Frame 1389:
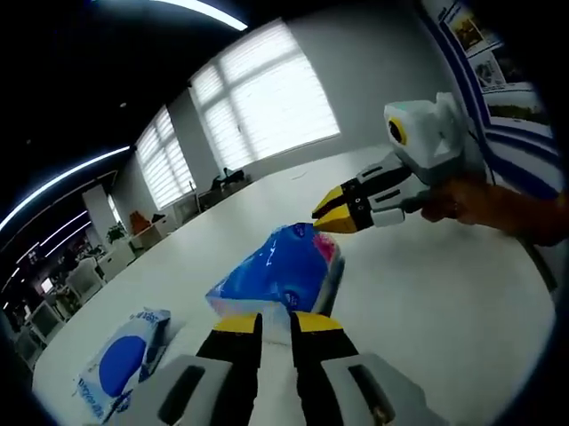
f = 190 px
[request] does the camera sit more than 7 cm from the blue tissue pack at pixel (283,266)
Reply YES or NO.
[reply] YES
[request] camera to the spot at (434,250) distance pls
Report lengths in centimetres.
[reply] 16.3 cm
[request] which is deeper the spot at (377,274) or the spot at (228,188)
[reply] The spot at (228,188)
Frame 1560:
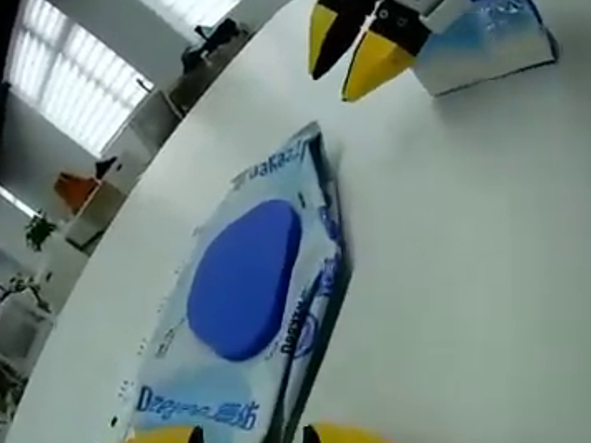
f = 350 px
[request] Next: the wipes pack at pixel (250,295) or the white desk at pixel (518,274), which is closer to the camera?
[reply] The white desk
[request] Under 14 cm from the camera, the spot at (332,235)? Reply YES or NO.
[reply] NO
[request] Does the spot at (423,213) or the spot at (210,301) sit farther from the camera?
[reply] The spot at (210,301)
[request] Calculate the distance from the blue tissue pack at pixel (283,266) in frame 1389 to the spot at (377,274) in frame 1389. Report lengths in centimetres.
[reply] 10.5 cm
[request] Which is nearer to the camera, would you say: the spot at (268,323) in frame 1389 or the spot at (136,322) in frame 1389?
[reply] The spot at (268,323) in frame 1389
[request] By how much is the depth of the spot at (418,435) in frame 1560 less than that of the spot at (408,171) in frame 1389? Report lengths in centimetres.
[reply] 5.4 cm
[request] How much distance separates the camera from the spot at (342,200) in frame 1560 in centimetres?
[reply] 22.4 cm
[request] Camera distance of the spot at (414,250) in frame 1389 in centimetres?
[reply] 18.0 cm
